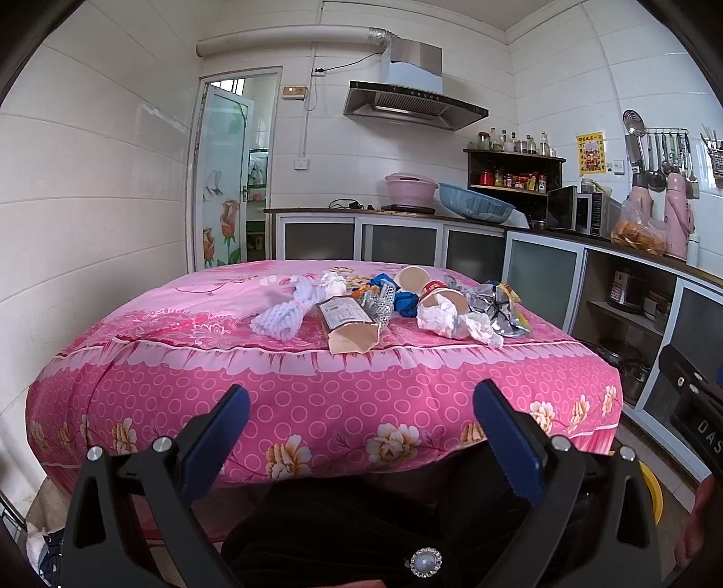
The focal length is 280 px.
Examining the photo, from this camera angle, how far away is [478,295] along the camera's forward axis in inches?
15.86

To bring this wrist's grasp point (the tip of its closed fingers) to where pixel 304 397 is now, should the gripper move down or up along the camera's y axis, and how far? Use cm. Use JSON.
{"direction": "down", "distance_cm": 4.4}

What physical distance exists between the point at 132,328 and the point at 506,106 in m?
2.868

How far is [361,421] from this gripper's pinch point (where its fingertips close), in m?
0.105

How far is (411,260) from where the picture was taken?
152.9cm

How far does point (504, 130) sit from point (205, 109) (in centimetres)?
252.7

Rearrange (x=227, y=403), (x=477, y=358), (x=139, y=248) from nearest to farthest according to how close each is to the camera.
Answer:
(x=227, y=403)
(x=477, y=358)
(x=139, y=248)

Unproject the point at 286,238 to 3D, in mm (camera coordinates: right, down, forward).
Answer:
(-397, -362, 1397)

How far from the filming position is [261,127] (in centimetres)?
230.3

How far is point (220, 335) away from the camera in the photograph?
0.325 m

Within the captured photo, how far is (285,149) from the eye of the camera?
1.717 meters

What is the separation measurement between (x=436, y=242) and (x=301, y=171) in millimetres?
1080

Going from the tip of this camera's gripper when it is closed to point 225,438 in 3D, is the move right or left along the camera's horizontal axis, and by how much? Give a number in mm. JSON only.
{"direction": "left", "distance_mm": 48}

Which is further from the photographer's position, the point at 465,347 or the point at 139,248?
the point at 139,248

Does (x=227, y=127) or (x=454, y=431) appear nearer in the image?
(x=454, y=431)

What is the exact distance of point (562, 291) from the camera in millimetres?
1108

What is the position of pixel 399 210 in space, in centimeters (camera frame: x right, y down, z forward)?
(22.2, -56.7, 154.5)

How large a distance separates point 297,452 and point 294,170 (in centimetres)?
196.6

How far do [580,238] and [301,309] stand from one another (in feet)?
4.206

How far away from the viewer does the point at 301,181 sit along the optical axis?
180.8 cm

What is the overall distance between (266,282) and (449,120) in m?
1.950

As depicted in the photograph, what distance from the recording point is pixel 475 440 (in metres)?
0.226

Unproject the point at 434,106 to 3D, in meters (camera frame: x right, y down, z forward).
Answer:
(0.496, -1.353, 1.474)

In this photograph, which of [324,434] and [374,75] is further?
[374,75]

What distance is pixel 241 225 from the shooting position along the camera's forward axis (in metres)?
2.384

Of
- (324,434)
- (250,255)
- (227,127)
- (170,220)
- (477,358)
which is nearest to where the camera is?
(324,434)

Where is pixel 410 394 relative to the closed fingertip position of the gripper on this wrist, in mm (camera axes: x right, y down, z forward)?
(46, 45, 114)
